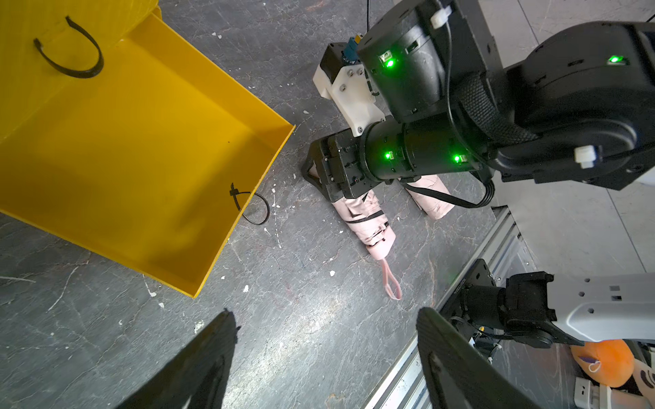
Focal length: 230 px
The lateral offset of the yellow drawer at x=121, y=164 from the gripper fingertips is 0.20m to the left.
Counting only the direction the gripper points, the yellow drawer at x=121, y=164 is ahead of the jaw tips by 0.15m.
